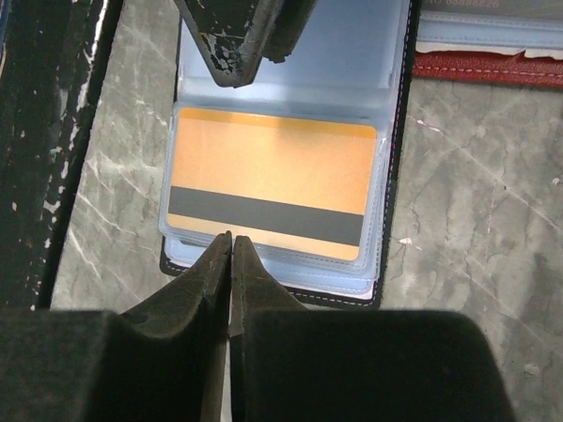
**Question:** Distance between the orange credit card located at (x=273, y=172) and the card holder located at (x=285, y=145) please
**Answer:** Roughly 1.2 cm

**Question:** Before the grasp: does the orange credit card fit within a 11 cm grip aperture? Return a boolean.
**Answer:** True

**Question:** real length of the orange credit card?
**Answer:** Roughly 8.6 cm

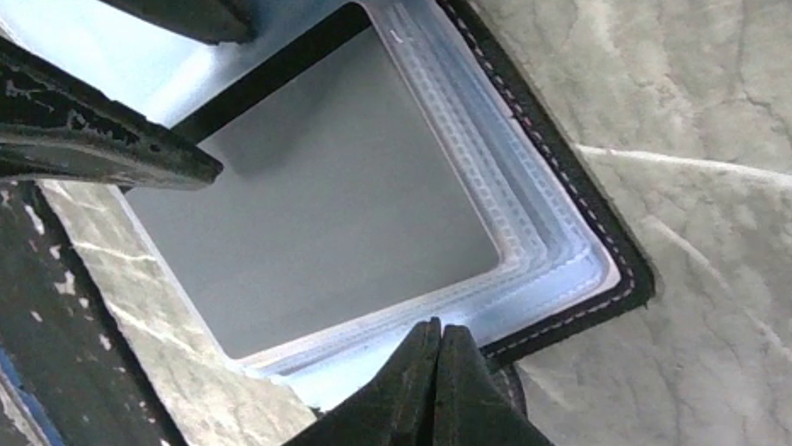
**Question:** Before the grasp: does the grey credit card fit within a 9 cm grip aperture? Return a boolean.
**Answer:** True

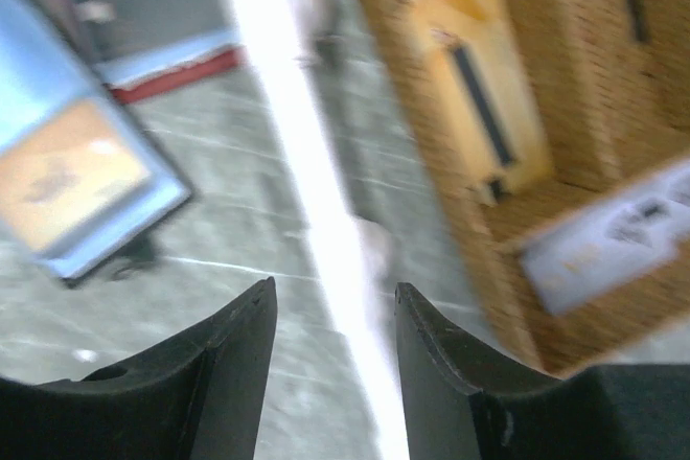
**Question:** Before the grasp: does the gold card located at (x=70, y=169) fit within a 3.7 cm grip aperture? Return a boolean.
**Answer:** False

